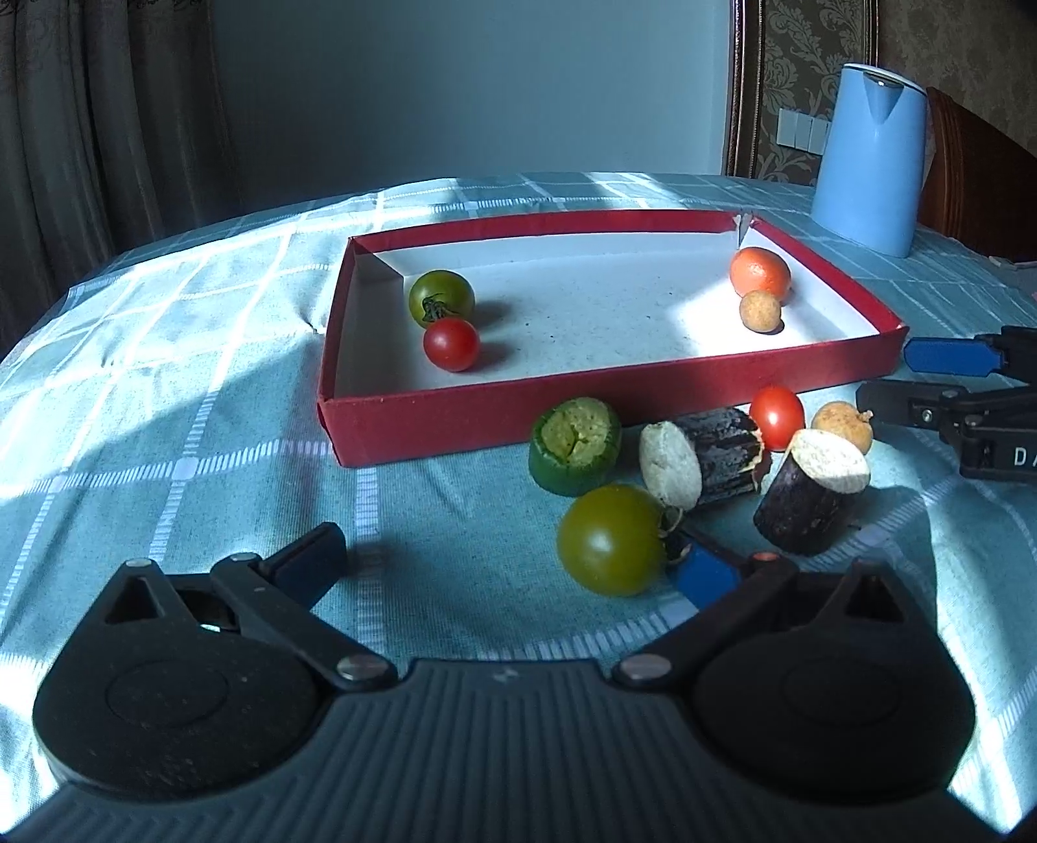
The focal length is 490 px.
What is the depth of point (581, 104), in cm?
93.3
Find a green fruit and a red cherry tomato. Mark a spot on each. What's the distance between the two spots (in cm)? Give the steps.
Green fruit: pixel (574, 443), depth ≈ 16.1 cm
Red cherry tomato: pixel (452, 340), depth ≈ 21.7 cm
Offset in the image plane ≈ 6.3 cm
Depth offset = 21.7 − 16.1 = 5.6 cm
Total distance = √(offset in the image plane² + depth offset²) = √(6.3² + 5.6²) = 8.4 cm
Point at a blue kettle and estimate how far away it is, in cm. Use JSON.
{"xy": [869, 179], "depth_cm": 39.8}
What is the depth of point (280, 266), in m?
0.352
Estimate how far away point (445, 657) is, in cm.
12.3
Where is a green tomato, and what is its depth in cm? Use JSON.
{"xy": [610, 543], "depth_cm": 12.6}
